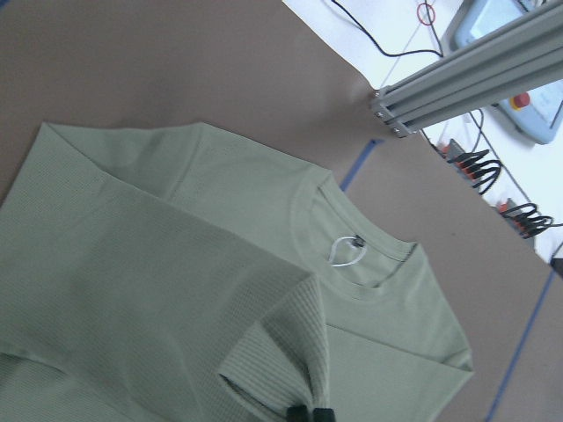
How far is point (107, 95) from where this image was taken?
0.405 m

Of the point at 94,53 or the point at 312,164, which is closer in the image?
the point at 94,53

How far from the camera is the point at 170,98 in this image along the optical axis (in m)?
0.430

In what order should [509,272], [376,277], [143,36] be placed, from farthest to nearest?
[509,272]
[376,277]
[143,36]

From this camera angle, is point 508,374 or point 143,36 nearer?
point 143,36

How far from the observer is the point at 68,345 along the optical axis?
0.353 meters

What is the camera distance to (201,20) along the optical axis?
450mm

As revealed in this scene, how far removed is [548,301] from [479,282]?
160 millimetres

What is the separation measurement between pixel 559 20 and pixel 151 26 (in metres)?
0.373

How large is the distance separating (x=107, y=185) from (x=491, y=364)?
57.3cm

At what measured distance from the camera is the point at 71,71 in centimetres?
39.3

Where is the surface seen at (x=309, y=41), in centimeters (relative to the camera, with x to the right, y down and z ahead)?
(3.4, -21.2, 50.4)

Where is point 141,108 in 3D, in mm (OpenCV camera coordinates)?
(-143, -107, 417)

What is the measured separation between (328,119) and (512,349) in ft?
1.475

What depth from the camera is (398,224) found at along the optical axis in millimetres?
542

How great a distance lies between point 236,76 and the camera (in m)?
0.462

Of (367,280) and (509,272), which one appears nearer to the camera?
(367,280)

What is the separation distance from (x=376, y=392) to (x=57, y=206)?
0.420 m

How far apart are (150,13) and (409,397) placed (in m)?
0.552

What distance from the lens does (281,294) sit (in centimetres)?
17.7

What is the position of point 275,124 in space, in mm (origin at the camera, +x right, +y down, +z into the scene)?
(-7, -104, 478)

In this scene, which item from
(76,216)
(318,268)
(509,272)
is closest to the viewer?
(76,216)

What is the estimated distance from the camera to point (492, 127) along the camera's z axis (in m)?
0.771
